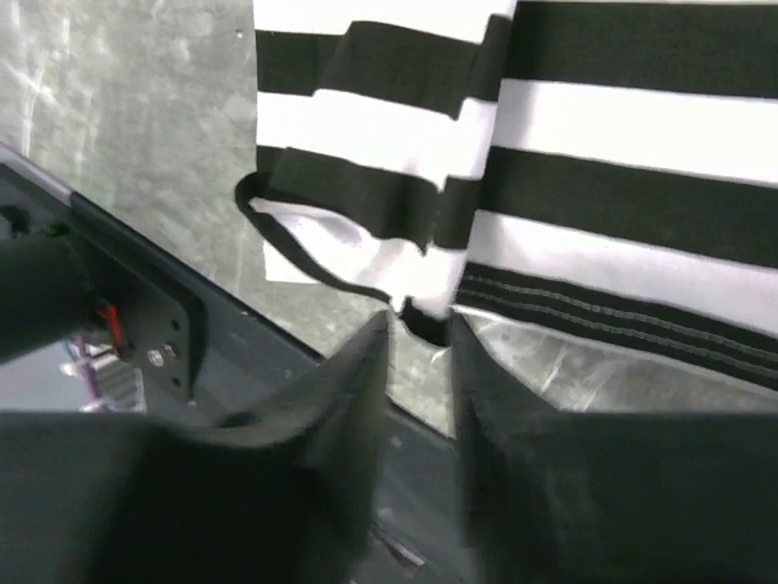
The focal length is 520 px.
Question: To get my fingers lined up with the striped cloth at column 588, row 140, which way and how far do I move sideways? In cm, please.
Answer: 4.5 centimeters to the right

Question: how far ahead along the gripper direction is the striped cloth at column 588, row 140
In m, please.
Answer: 0.032 meters

